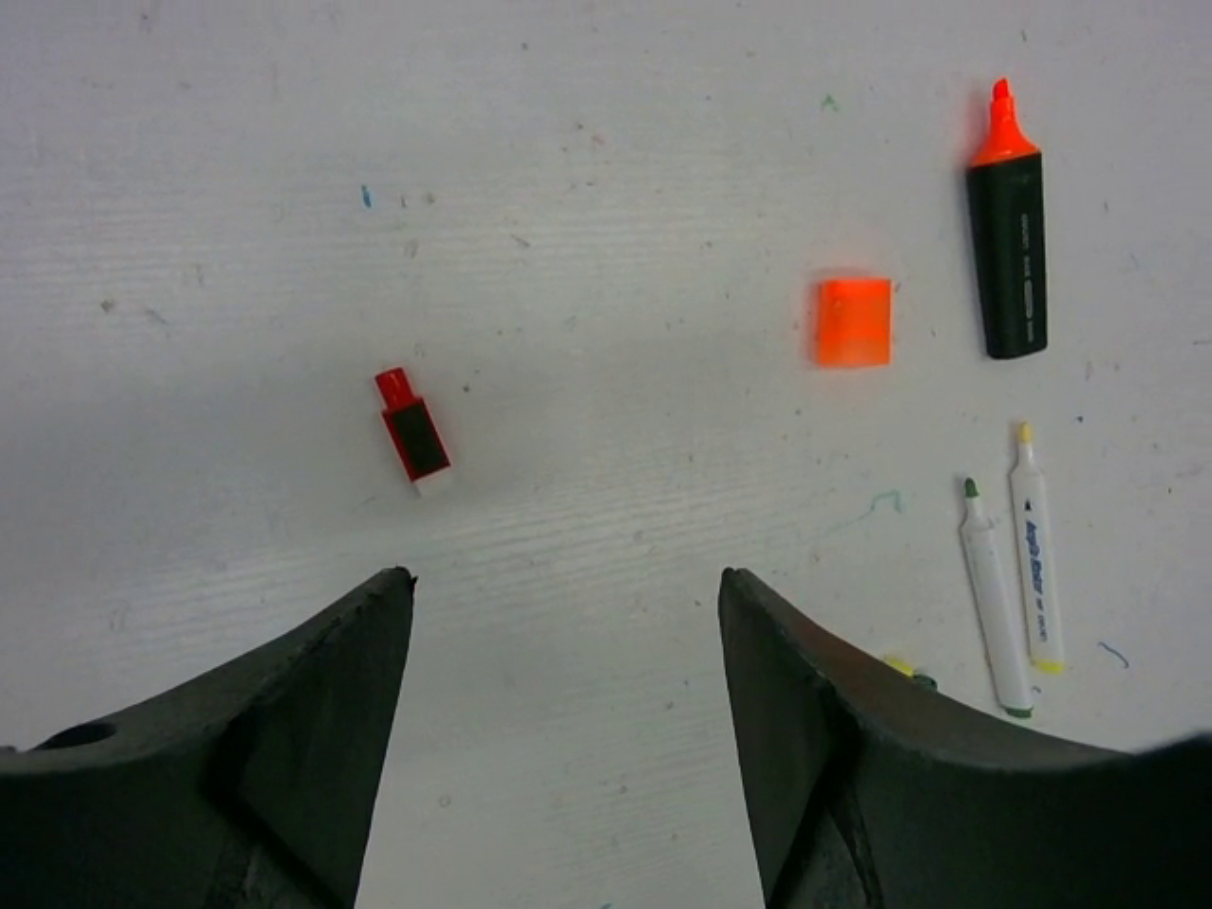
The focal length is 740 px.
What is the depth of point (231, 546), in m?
0.23
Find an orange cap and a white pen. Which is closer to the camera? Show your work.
Orange cap: at (856, 303), depth ≈ 25.7 cm
White pen: at (998, 620), depth ≈ 30.3 cm
Depths: 25.7 < 30.3
Answer: orange cap
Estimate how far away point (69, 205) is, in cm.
19.9
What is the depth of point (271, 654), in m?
0.10
